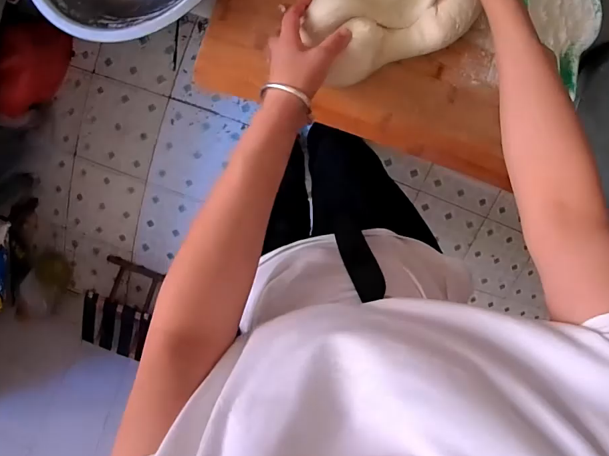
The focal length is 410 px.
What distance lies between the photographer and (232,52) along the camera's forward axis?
1.531ft

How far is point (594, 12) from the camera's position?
0.392 meters

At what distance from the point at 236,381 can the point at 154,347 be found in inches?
3.63

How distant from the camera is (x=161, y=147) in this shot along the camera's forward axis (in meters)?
1.284

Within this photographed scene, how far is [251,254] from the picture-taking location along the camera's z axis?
1.192 ft

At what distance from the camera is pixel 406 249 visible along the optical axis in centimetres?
45.7

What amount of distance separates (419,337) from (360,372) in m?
0.045

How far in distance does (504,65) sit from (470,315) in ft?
0.777

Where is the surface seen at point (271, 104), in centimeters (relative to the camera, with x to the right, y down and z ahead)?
(-3.1, -11.0, 35.5)

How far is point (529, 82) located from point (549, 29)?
7.50 inches

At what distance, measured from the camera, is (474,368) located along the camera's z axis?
8.08 inches

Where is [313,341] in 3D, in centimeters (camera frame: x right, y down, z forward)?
(0.5, 7.3, 25.9)

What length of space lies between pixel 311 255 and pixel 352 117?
194mm

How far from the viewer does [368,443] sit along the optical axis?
18.7 centimetres

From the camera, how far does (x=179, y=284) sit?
1.055 ft

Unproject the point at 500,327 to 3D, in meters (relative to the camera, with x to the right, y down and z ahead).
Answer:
(0.122, 0.064, 0.232)

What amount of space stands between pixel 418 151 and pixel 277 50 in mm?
244

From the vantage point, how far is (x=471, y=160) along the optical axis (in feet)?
1.746
